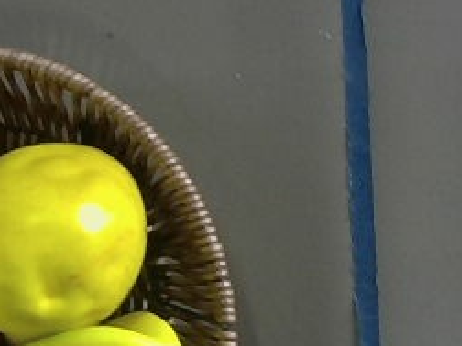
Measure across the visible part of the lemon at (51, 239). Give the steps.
Actual span ≈ 6.9 cm
Opposite edges: (27, 147), (75, 326)
Span in the image = sqrt((75 - 27)^2 + (326 - 147)^2) = 185 px
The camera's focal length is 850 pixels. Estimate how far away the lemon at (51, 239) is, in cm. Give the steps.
Distance from the camera = focal length * actual span / span in the image = 850 * 6.9 / 185 = 31.7 cm
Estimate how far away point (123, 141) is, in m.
0.339
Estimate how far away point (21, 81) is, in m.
0.349
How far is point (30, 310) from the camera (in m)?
0.296
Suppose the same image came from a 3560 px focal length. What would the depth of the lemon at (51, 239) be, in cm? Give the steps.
Distance from the camera = focal length * actual span / span in the image = 3560 * 6.9 / 185 = 132.8 cm
